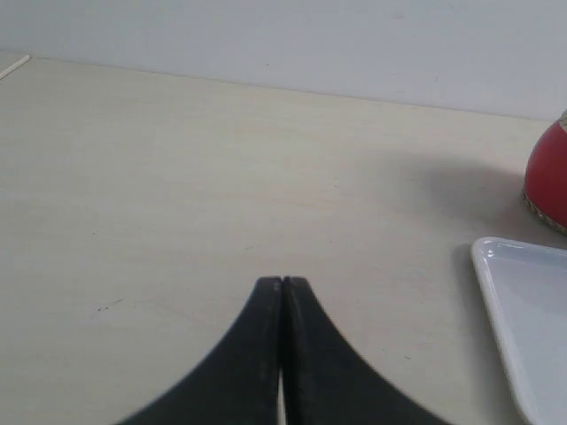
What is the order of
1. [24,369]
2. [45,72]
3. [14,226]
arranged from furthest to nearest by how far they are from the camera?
1. [45,72]
2. [14,226]
3. [24,369]

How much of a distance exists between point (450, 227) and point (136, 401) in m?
0.32

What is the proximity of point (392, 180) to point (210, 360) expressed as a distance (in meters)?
0.44

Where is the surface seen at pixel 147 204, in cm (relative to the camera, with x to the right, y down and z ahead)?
(-12.6, 1.1, 41.1)

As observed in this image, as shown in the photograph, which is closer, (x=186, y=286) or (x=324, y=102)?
(x=186, y=286)

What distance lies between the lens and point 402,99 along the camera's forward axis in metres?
0.67

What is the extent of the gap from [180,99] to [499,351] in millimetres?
474

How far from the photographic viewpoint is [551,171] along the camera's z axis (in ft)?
1.42

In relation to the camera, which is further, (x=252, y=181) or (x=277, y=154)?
(x=277, y=154)

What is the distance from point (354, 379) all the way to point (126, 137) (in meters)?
0.48

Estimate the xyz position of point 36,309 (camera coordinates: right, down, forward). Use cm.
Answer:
(-17.1, 8.2, 30.8)

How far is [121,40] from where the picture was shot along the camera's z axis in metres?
0.64

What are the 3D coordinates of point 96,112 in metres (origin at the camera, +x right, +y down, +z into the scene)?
(-0.228, -0.098, 0.541)

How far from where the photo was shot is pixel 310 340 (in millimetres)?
83

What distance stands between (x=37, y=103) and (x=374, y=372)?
58.5cm

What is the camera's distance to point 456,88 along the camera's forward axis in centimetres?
65.7

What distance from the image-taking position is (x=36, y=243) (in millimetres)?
357

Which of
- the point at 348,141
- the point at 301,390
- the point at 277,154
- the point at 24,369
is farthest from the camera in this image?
the point at 348,141

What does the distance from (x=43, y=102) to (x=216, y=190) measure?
278 mm

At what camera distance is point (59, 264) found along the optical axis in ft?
1.12

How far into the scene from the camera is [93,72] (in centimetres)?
63.7

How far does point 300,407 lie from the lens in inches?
2.51

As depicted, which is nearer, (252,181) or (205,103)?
(252,181)
